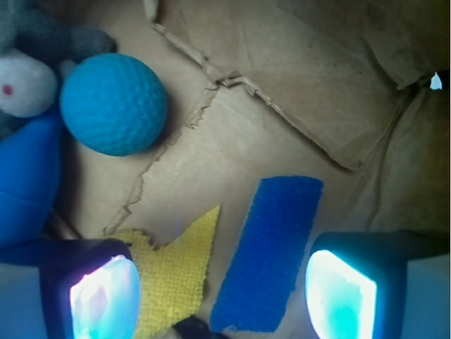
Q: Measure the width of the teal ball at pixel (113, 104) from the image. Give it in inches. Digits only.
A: 1.6
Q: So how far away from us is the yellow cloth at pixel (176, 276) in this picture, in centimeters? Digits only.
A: 10.5
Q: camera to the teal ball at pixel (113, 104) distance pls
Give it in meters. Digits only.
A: 0.079
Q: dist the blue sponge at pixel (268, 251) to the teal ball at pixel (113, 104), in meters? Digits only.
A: 0.080
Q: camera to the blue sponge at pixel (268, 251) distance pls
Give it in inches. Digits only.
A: 3.6
